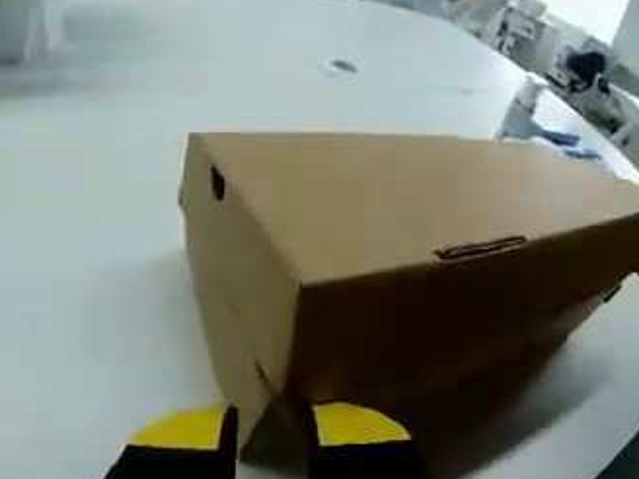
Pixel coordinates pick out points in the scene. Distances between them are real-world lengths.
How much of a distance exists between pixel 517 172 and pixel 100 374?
0.250 m

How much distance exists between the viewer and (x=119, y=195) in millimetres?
290

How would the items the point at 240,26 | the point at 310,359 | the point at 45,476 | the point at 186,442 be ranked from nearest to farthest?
the point at 186,442 < the point at 310,359 < the point at 45,476 < the point at 240,26

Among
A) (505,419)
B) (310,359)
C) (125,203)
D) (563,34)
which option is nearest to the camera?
(310,359)

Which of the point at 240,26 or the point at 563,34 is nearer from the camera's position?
the point at 240,26

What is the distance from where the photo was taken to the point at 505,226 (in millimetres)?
137

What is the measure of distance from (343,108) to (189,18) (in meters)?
0.359

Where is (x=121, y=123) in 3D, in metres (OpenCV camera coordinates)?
(-0.188, -0.113, 0.356)

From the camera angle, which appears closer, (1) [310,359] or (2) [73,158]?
(1) [310,359]

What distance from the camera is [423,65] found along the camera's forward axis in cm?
72.0

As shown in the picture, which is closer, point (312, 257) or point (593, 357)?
point (312, 257)

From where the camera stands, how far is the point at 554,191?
188mm

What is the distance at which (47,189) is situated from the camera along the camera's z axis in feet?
0.894

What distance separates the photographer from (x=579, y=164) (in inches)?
10.41

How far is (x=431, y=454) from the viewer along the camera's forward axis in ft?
0.701

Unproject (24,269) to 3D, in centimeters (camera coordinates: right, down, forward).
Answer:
(-19.0, 2.1, 21.9)

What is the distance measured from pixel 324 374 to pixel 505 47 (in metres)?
4.914

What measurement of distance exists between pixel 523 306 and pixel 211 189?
13.7 centimetres

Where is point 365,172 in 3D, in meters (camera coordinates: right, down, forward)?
(0.018, -0.026, 0.161)

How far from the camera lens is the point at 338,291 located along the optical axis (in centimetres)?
9.9

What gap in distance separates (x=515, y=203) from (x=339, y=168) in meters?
0.075

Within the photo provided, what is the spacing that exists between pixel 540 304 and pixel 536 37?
4997 mm

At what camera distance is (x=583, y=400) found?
266 millimetres
